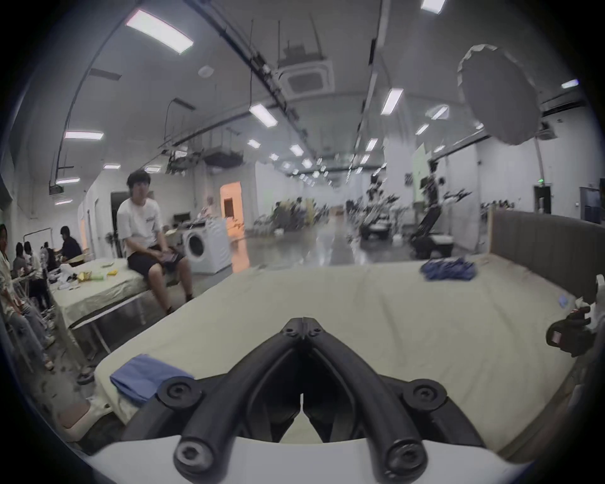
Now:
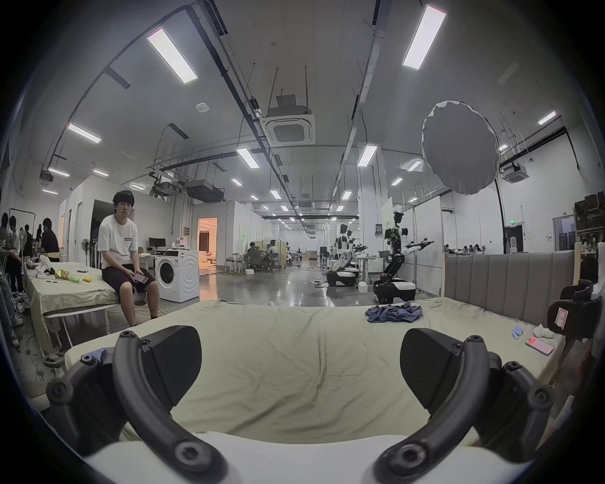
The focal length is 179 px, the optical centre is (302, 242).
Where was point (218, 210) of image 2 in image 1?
[239, 174]
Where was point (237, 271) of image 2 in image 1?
[266, 233]
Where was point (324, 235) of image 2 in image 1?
[349, 188]
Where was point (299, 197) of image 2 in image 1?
[321, 150]
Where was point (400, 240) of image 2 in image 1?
[436, 190]
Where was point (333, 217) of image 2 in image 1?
[358, 169]
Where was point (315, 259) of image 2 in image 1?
[342, 214]
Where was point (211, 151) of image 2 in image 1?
[223, 116]
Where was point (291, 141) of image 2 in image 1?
[309, 90]
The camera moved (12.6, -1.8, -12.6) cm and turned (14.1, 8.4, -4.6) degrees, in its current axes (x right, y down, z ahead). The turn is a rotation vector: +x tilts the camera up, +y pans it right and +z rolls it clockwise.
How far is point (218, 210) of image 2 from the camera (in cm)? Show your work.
In image 1: (239, 174)
Lens distortion: too large to triangulate
Depth ≈ 737.4 cm
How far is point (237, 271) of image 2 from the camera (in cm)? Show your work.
In image 1: (266, 233)
Lens distortion: small
With the camera's turn undone = (266, 233) rotated by (-14.1, -8.4, 4.6) degrees = (236, 274)
Parallax in y = 274 − 271 = 3 px, too small to triangulate
Depth ≈ 673.7 cm
